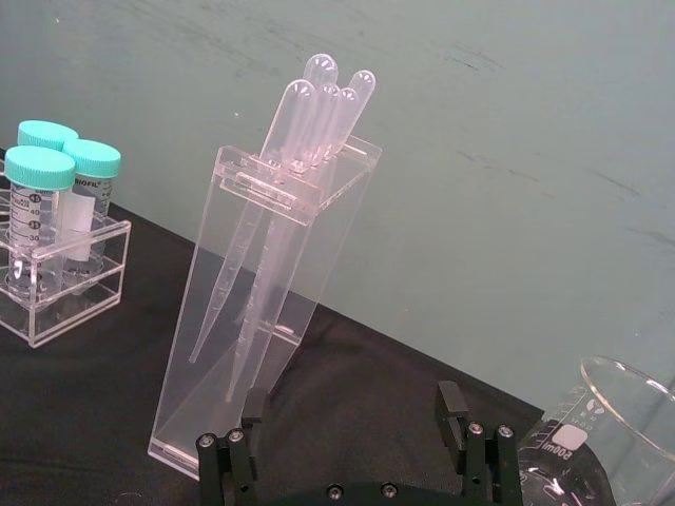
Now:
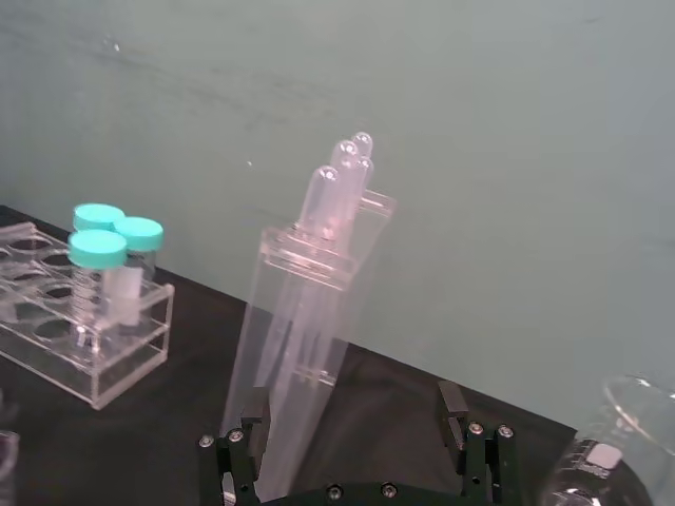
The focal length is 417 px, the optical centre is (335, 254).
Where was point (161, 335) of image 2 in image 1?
[115, 276]
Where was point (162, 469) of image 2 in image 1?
[100, 416]
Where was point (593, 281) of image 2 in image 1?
[575, 268]
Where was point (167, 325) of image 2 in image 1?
[122, 265]
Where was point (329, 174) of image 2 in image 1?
[303, 88]
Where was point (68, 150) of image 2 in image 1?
[41, 81]
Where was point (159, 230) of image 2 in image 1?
[117, 157]
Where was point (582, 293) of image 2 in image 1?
[563, 279]
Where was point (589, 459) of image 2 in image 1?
[553, 439]
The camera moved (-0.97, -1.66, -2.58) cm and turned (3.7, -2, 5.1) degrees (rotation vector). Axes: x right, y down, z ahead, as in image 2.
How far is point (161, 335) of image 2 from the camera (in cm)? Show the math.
In image 1: (115, 276)
Lens distortion: small
Without the rotation = (115, 276) rotated by (-3.7, 2, -5.1) degrees = (136, 321)
Parallax in x = 136 - 161 = -25 px
Pixels from centre = 136 - 335 = -199 px
Depth = (focal length · move right - pixels from centre · move ahead) / parallax = (417 · (-0.97) - (-199) · (-2.58)) / (-25) = (-404.49 - 513.42) / (-25) = -917.91 / (-25) = 36.7 cm
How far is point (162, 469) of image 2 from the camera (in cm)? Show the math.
In image 1: (100, 416)
Lens distortion: small
Without the rotation = (100, 416) rotated by (-3.7, 2, -5.1) degrees = (129, 465)
Parallax in x = 129 - 162 = -33 px
Pixels from centre = 129 - 335 = -206 px
Depth = (focal length · move right - pixels from centre · move ahead) / parallax = (417 · (-0.97) - (-206) · (-2.58)) / (-33) = (-404.49 - 531.48) / (-33) = -935.97 / (-33) = 28.4 cm
